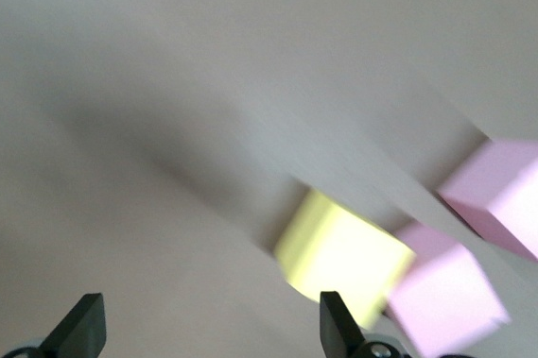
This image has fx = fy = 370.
- Tell me the distance between the camera and the yellow block at column 328, row 251.
- 24.5 centimetres
- If the end effector travels 20 centimetres straight along where it's pointed, does it stop short of the pink block at column 493, row 190? Yes or no?
- No
- left/right + up/down from the tool axis to the pink block at column 493, row 190
- Right by 18.7 centimetres; up by 3.1 centimetres
- How far across, left or right, is the yellow block at column 328, row 251 from the jaws?
- Right by 7.2 centimetres
